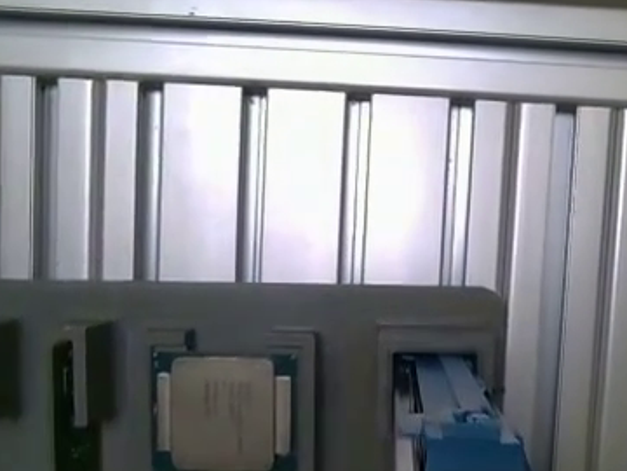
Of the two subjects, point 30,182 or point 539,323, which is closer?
point 539,323

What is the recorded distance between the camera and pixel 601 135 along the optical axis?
0.835 ft

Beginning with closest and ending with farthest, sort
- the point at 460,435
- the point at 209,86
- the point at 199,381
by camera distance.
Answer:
the point at 460,435
the point at 199,381
the point at 209,86

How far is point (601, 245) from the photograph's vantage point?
0.25m

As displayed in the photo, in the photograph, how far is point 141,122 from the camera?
274mm

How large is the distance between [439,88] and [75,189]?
0.14m

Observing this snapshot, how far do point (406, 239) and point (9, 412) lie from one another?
159 millimetres

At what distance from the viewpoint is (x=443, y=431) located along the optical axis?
0.392 ft

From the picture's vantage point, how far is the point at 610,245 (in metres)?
0.25

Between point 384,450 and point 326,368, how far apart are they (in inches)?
1.49

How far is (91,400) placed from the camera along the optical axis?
9.72 inches

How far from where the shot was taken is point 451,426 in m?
0.12

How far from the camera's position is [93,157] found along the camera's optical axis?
0.905ft

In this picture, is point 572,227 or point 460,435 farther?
point 572,227

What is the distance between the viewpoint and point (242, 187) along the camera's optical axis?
26.9cm

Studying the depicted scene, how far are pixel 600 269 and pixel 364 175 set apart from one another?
3.82 inches

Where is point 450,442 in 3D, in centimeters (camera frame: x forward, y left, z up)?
(11.5, -2.4, -3.6)

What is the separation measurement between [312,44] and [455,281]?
10.3 cm

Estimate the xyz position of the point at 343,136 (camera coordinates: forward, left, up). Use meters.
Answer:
(0.265, -0.012, 0.037)

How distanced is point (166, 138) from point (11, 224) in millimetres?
68

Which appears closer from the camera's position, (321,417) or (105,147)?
(321,417)

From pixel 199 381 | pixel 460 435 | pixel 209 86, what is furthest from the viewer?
pixel 209 86

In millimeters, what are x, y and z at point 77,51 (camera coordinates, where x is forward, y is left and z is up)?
(276, 86, 67)
